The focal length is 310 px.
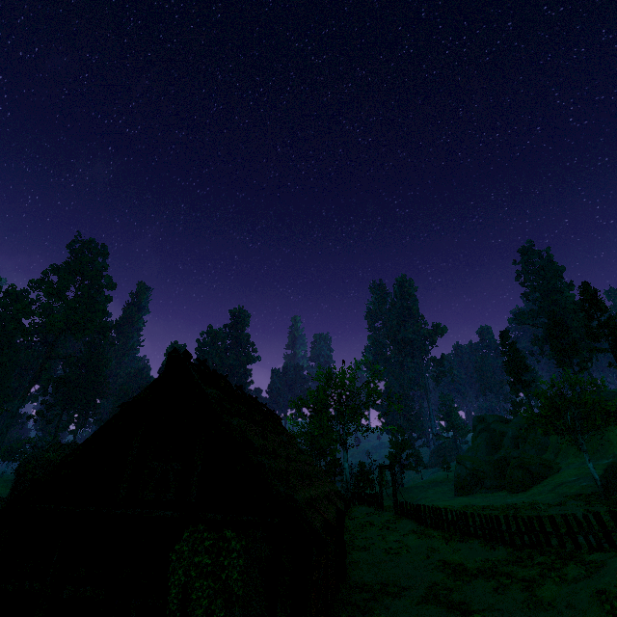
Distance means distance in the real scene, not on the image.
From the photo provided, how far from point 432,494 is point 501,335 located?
1350 inches

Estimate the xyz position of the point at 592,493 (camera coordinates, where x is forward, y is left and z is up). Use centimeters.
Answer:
(2652, -2440, -1587)

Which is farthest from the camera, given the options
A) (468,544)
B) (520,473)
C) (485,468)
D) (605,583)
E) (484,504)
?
(485,468)

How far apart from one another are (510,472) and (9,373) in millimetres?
97103

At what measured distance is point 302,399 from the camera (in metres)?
38.7

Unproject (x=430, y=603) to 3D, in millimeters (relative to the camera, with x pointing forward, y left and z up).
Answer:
(12938, -5114, -12351)

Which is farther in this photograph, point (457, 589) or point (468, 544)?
point (468, 544)

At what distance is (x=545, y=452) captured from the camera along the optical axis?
43.8m

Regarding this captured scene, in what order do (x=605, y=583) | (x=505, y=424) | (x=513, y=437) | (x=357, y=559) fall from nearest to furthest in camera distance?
(x=605, y=583) < (x=357, y=559) < (x=513, y=437) < (x=505, y=424)

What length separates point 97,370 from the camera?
71.8 meters

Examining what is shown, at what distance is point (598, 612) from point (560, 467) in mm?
36657

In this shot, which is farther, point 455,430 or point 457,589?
point 455,430

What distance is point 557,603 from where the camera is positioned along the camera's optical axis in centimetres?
1042

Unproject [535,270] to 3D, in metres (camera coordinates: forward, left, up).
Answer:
(75.00, -55.20, 9.26)

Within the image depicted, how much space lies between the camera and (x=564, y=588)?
10781mm

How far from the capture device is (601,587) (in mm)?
9812

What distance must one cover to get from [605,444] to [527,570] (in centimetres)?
3519

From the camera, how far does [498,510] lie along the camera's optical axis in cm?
2592

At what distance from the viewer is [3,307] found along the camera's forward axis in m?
67.4

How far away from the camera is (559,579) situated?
11.1 meters

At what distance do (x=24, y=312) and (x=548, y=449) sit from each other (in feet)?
339

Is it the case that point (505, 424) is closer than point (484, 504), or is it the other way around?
point (484, 504)

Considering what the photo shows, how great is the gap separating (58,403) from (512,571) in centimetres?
7927
